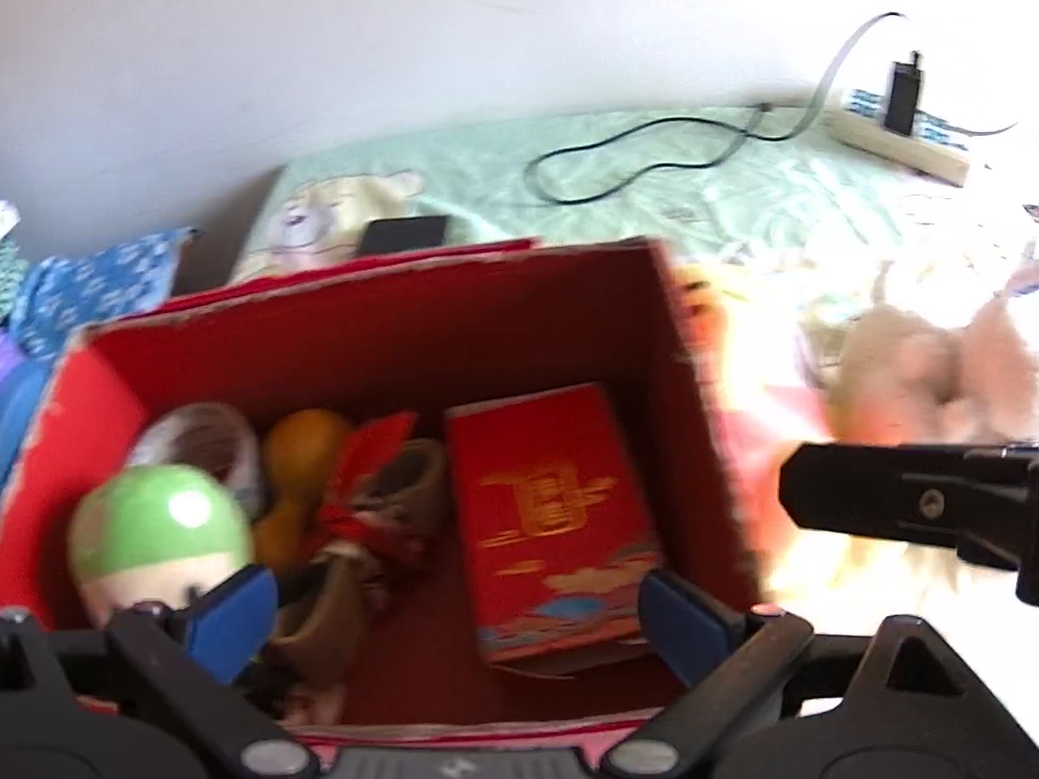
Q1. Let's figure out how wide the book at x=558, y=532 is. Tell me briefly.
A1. The breadth of the book at x=558, y=532 is about 3.2 in.

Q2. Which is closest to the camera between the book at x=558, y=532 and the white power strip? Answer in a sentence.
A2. The book at x=558, y=532 and the white power strip differ in depth, and the closer of them is the book.

